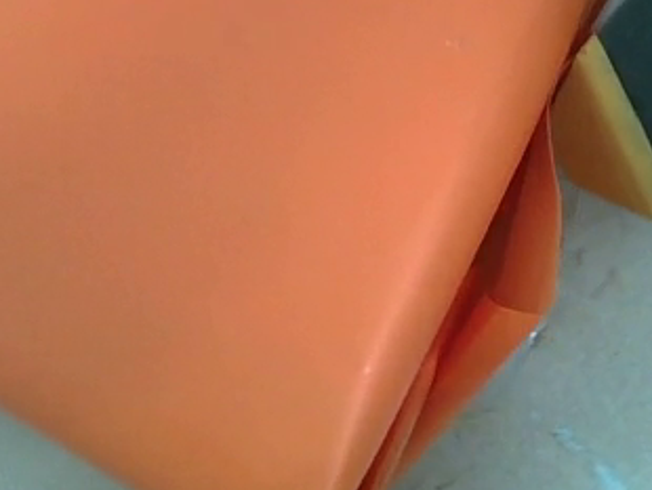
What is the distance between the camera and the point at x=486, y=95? 0.132 meters
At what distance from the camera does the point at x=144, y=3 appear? 0.147 meters
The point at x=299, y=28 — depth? 0.141 meters
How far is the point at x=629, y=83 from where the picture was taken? 0.138 meters
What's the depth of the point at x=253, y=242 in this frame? 0.131 meters
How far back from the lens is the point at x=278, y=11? 0.142 meters
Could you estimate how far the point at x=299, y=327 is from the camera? 0.126 meters
